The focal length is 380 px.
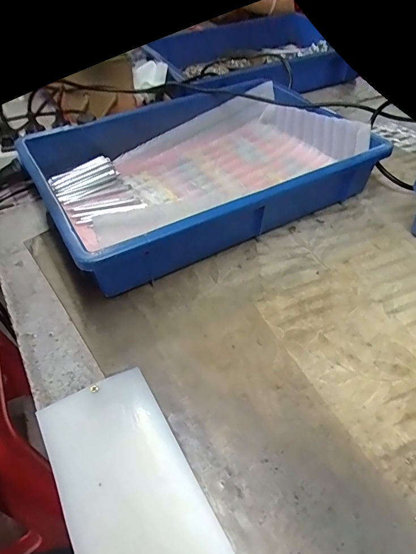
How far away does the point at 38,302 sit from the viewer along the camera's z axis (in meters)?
0.410

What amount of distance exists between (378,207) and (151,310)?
1.124ft

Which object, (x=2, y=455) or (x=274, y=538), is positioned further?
(x=2, y=455)

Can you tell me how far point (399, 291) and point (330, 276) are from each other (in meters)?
0.076

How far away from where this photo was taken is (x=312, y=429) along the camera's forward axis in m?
0.324

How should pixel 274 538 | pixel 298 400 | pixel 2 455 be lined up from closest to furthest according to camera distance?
pixel 274 538 → pixel 298 400 → pixel 2 455

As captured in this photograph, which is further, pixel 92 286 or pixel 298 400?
pixel 92 286

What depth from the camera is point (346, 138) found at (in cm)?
52.3

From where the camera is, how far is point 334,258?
459 mm

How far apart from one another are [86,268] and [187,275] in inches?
4.77

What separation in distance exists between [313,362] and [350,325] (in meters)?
0.062

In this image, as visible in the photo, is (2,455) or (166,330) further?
(2,455)

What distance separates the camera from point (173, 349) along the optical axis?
0.372 meters

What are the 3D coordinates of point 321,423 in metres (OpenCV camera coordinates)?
(0.097, 0.126, 0.328)

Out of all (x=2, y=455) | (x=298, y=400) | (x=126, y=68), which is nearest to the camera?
(x=298, y=400)

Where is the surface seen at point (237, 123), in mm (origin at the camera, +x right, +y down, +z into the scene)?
(48, -254, 632)

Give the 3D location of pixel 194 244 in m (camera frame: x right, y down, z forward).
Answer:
(-0.015, -0.035, 0.414)

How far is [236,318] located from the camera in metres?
0.401

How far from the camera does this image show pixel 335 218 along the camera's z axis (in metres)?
0.507

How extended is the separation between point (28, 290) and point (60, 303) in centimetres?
4.5

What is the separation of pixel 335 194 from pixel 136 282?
285mm

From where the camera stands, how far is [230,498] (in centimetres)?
28.7

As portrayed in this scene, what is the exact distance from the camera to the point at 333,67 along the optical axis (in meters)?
0.746
